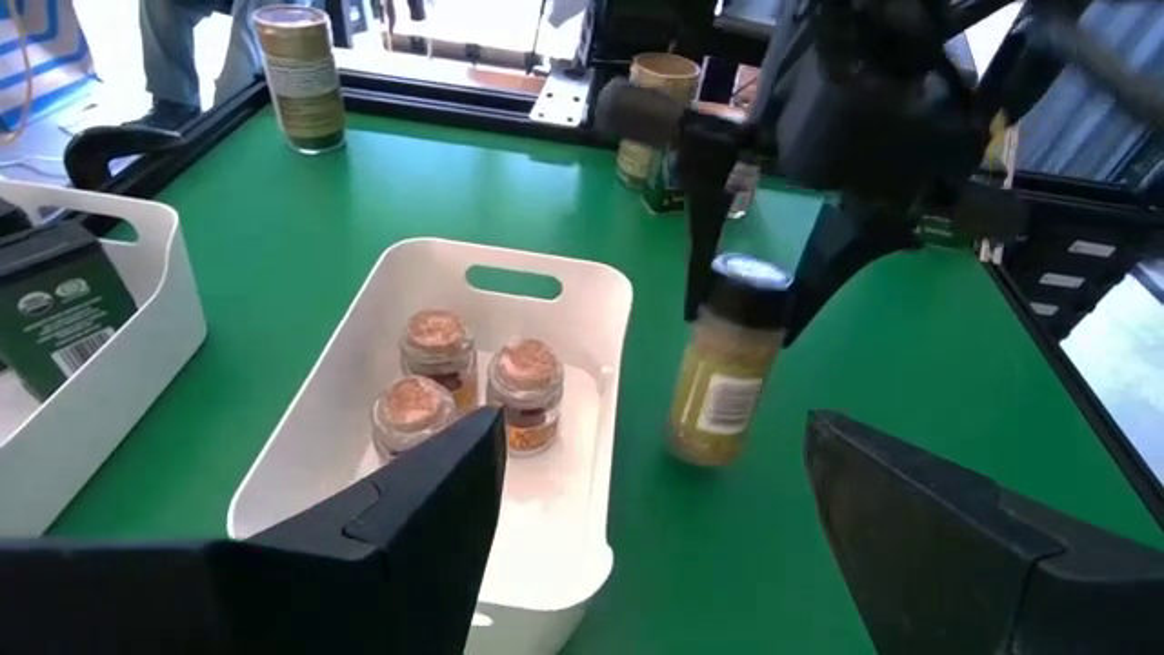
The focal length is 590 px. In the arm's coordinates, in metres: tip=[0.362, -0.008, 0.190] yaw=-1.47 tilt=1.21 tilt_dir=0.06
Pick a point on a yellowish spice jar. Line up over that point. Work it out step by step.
Yellowish spice jar: pixel (722, 370)
Going straight down, the gripper lands: below the picture
Error right in the picture ≈ 0.067 m
Error up in the picture ≈ 0.131 m
Picture right, in the arm's axes = (cos(yaw), sin(yaw)) = (cos(-1.47), sin(-1.47)) = (0.101, -0.995)
Picture up, in the arm's axes = (-sin(yaw), cos(yaw)) = (0.995, 0.101)
Move = error right × picture right + error up × picture up = 0.067 × (0.101, -0.995) + 0.131 × (0.995, 0.101) = (0.137, -0.053) m
New position = tip + move = (0.362, -0.008) + (0.137, -0.053) = (0.499, -0.061) m
Distance to move = √(0.137² + (-0.053)²) = 0.147 m
Lined up before moving (within 0.02 m)? 0.147 ≥ 0.02, so no
